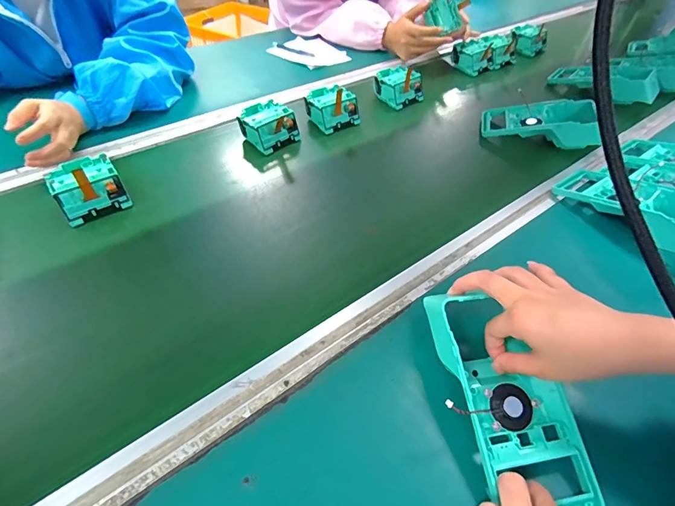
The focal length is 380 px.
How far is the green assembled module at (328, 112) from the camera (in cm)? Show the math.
Opposite edges: (306, 114), (357, 99)
Physical size ~ 8.9 cm
Apparent size = sqrt((357 - 306)**2 + (114 - 99)**2) = 53 px
Depth = focal length * physical size / apparent size = 380 * 8.9 / 53 = 63.8 cm
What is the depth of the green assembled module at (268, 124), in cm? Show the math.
Opposite edges: (244, 137), (294, 113)
Physical size ~ 8.7 cm
Apparent size = sqrt((294 - 244)**2 + (137 - 113)**2) = 55 px
Depth = focal length * physical size / apparent size = 380 * 8.7 / 55 = 60.1 cm
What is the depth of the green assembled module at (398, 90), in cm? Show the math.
Opposite edges: (373, 88), (422, 88)
Physical size ~ 9.1 cm
Apparent size = 422 - 373 = 49 px
Depth = focal length * physical size / apparent size = 380 * 9.1 / 49 = 70.6 cm
